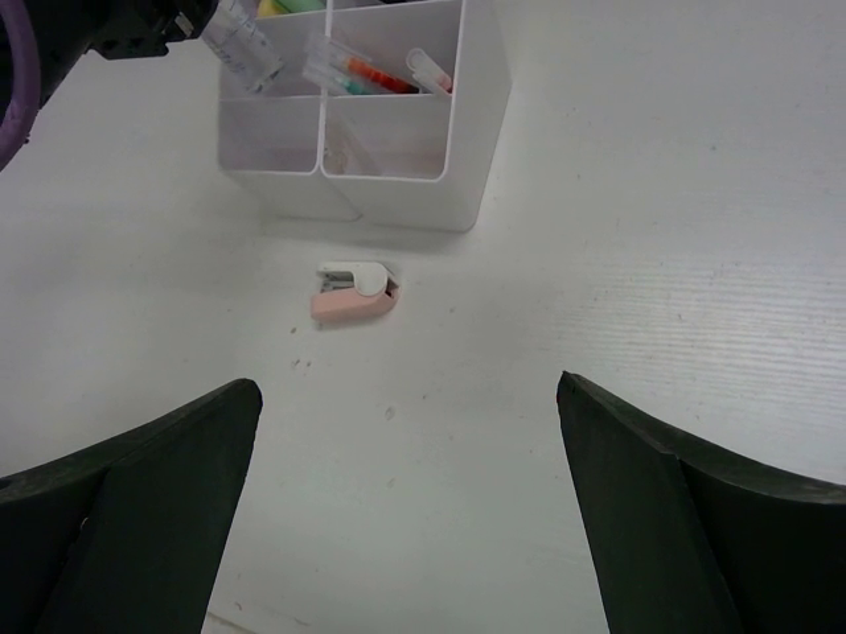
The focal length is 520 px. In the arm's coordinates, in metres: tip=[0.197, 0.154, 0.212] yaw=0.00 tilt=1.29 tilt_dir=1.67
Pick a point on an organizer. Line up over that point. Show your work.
Organizer: pixel (380, 159)
Where the gripper would land: (528, 466)
Error right in the image ~ -0.087 m
Error up in the image ~ 0.231 m
Image right, in the arm's axes = (cos(yaw), sin(yaw)) = (cos(0.00), sin(0.00)) = (1.000, 0.000)
Image up, in the arm's axes = (-sin(yaw), cos(yaw)) = (0.000, 1.000)
Move = error right * image right + error up * image up = -0.087 * (1.000, 0.000) + 0.231 * (0.000, 1.000) = (-0.087, 0.231) m
Target = tip + move = (0.197, 0.154) + (-0.087, 0.231) = (0.110, 0.385) m
Distance to move = sqrt((-0.087)**2 + 0.231**2) = 0.247 m
Lined up to begin with (within 0.02 m)? 0.247 >= 0.02, so no
